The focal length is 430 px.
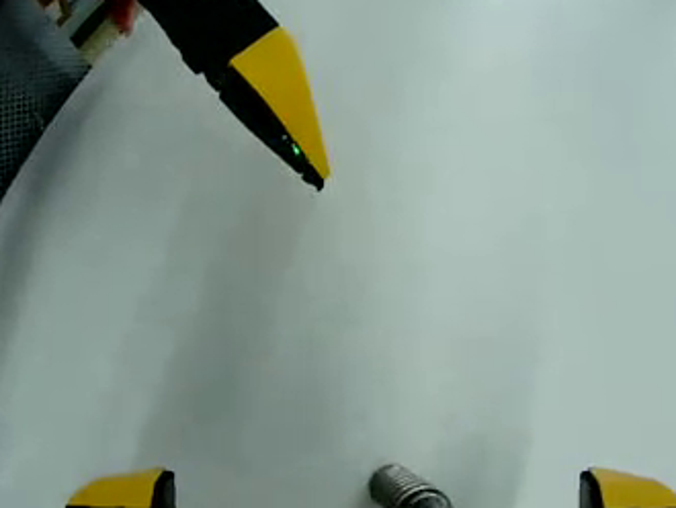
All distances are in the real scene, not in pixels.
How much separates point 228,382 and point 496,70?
21.9 cm

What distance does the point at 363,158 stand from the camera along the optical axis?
197 mm

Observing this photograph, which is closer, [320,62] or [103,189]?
[103,189]

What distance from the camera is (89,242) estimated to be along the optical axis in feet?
0.580

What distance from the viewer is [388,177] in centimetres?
19.4

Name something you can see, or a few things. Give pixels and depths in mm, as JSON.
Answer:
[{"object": "sprung pin", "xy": [414, 498], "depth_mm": 93}]

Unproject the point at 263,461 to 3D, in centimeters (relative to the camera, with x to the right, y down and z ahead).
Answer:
(-2.9, 7.7, 14.6)

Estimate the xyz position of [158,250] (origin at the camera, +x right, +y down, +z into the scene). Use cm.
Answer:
(-7.8, -0.2, 17.7)

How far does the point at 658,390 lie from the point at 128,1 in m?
0.301

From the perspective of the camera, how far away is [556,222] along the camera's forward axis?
0.621 ft

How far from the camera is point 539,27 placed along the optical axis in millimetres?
251

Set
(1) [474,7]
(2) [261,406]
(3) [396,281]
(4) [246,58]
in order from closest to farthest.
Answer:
(4) [246,58] → (2) [261,406] → (3) [396,281] → (1) [474,7]

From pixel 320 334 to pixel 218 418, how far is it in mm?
52

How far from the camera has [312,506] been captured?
14.0cm

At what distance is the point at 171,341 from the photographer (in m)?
0.162

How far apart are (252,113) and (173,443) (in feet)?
0.402

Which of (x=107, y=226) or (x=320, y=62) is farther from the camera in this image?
(x=320, y=62)

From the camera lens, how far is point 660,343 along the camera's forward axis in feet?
0.547
